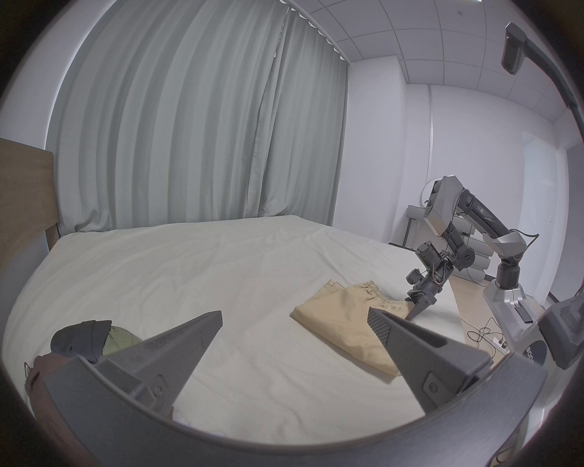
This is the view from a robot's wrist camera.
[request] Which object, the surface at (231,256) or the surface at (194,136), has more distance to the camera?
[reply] surface at (194,136)
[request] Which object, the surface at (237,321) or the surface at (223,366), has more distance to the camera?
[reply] surface at (237,321)
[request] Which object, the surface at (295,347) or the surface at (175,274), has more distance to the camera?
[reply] surface at (175,274)
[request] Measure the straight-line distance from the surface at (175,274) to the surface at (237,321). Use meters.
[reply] 0.268
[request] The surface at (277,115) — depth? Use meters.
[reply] 1.213
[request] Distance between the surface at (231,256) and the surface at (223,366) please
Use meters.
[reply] 0.438
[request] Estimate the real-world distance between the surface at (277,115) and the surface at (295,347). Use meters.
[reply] 1.604
